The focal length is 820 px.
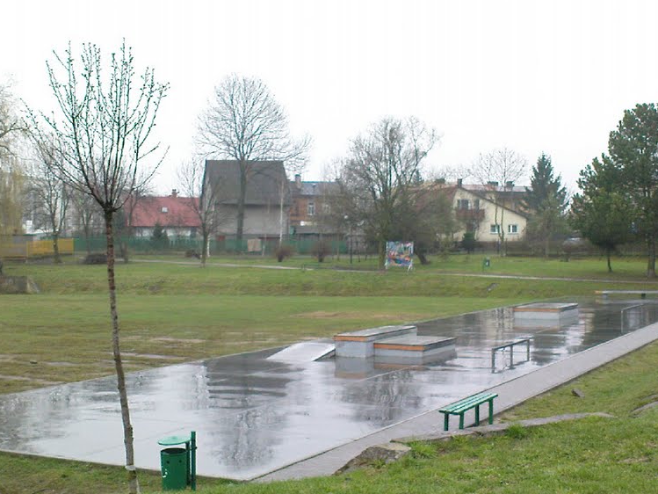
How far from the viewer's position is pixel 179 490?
866 centimetres

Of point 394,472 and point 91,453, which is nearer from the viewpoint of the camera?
point 394,472

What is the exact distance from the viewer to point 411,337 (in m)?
22.8

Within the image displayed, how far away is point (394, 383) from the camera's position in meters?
17.5

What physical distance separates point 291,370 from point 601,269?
153ft

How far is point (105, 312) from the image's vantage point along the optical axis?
37.5 meters

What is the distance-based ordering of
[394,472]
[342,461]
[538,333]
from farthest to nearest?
1. [538,333]
2. [342,461]
3. [394,472]

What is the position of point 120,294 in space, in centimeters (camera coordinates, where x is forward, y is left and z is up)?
(5360, 1349, -307)

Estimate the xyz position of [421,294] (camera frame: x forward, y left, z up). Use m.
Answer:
(50.71, -5.75, -2.93)

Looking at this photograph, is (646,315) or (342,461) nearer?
(342,461)

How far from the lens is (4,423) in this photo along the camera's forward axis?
13.6 meters

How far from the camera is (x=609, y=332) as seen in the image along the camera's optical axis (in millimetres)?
26322

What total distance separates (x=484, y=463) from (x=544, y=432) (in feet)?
5.42

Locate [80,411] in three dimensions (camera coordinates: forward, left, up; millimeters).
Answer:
(14596, 4407, -2927)

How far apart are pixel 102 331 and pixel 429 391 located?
52.7ft

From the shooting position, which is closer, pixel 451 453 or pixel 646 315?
pixel 451 453

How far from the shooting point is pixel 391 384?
57.1ft

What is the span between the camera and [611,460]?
25.8ft

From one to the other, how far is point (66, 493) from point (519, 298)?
3913 centimetres

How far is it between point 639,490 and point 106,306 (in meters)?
37.8

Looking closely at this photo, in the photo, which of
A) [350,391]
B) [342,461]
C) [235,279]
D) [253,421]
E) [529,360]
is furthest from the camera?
[235,279]

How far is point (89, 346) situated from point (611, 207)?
115 ft

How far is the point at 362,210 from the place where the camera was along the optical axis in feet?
223
